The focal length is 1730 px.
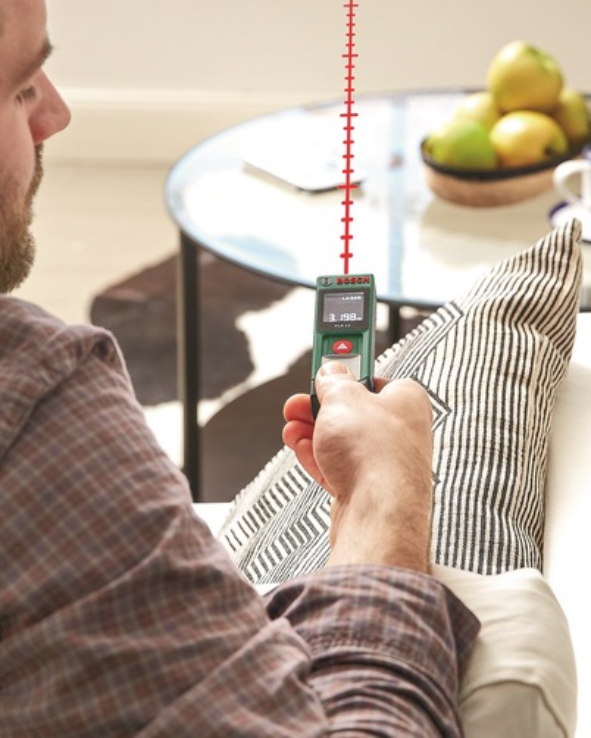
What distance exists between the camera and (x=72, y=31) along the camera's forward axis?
396 centimetres

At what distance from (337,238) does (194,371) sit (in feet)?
0.95

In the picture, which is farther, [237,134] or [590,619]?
[237,134]

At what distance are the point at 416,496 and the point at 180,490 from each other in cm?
19

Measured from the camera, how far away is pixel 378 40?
12.8 feet

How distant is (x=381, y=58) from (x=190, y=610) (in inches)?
126

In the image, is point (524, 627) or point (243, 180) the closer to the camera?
point (524, 627)

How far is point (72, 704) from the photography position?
0.81 meters

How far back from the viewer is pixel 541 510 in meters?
1.20

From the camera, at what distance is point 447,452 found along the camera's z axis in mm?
1176

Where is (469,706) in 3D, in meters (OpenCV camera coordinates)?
(0.09, 0.17, 0.89)

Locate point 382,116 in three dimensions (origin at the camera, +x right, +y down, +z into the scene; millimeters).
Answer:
(140, -404, 2759)

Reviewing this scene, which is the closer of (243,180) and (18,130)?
(18,130)

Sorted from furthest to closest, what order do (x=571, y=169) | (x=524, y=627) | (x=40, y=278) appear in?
(x=40, y=278)
(x=571, y=169)
(x=524, y=627)

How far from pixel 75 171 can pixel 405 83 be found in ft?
2.57

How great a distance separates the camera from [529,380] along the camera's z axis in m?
1.27

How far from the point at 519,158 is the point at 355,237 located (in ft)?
0.94

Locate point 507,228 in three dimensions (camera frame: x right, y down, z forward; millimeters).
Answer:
(285, -188, 2312)

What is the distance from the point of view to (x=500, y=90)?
8.02 feet

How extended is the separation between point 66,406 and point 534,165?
5.30 feet

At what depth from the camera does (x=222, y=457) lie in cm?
240

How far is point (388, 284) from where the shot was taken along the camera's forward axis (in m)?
2.13

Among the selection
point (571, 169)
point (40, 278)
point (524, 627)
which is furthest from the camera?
point (40, 278)
